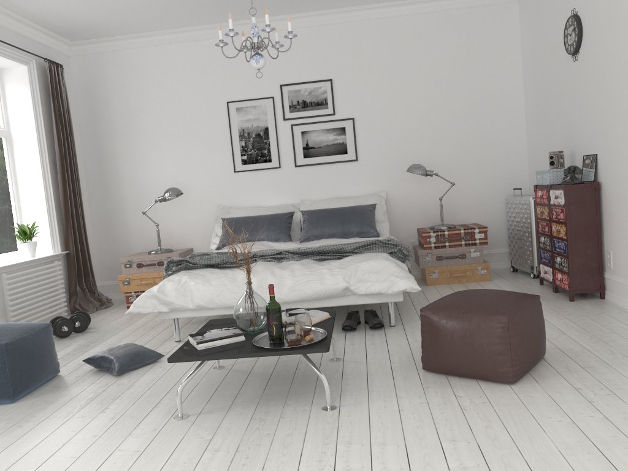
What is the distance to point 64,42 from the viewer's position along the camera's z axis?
6.14m

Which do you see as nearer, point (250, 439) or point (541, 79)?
point (250, 439)

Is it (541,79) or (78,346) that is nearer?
(78,346)

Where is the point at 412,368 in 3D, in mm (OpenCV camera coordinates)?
(572, 771, 3158)

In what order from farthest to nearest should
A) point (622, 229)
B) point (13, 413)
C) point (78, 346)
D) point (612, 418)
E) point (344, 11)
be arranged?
point (344, 11), point (78, 346), point (622, 229), point (13, 413), point (612, 418)

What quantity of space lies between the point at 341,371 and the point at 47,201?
401 centimetres

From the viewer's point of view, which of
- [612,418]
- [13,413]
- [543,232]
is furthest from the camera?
[543,232]

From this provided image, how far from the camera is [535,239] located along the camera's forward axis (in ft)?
17.4

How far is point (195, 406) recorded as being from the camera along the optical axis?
2892mm

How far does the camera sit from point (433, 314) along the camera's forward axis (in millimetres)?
2981

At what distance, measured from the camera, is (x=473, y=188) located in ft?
20.0

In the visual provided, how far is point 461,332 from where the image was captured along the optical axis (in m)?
2.84

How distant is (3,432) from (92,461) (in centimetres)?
75

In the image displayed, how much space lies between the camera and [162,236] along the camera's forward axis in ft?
21.2

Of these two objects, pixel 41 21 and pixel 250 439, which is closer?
pixel 250 439

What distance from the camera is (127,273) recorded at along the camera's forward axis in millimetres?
5783

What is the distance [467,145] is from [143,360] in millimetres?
4164

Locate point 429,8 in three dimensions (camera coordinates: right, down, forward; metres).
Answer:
(1.27, -2.48, 5.95)

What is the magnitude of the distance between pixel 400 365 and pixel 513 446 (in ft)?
3.62

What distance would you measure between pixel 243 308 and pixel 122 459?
965mm

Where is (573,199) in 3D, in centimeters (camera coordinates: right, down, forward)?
(204, -29, 428)

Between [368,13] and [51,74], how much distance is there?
11.4 feet

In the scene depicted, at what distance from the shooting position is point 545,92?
17.4 ft
